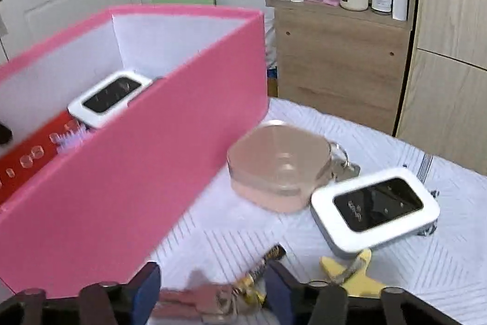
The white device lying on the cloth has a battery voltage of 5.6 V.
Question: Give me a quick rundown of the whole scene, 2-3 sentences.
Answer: A large open-topped container stands on a pale patterned cloth, with a white-framed device inside it. Beside it on the cloth are a translucent case, another white device with a dark display, a star-shaped item and some small items near the gripper. Wooden cabinets stand in the background.

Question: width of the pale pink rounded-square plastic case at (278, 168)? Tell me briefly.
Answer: Looks like 8.2 centimetres.

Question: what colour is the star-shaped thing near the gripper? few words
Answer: Yellow

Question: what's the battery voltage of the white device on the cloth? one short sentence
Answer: Its battery voltage is 5.6 V.

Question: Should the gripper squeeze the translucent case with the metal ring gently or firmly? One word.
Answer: Gently

